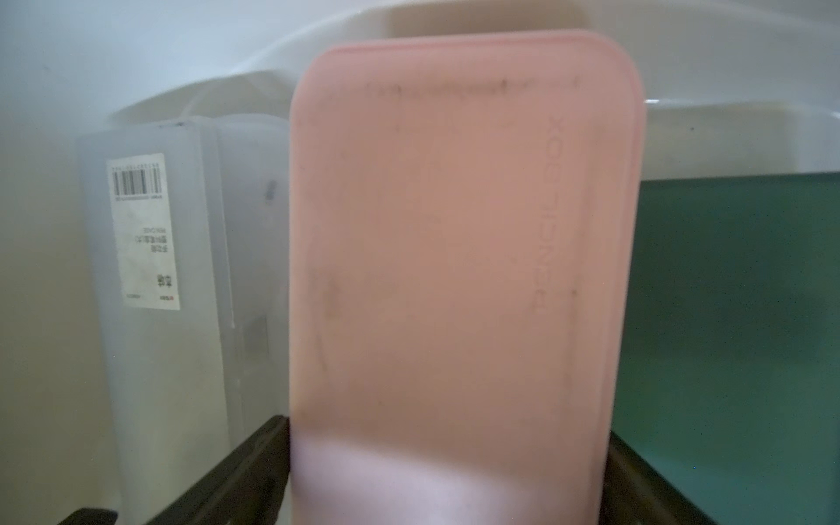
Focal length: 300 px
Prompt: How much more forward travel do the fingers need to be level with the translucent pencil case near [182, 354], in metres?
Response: 0.032 m or so.

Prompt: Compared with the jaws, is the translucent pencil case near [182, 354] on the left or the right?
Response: Left, I think.

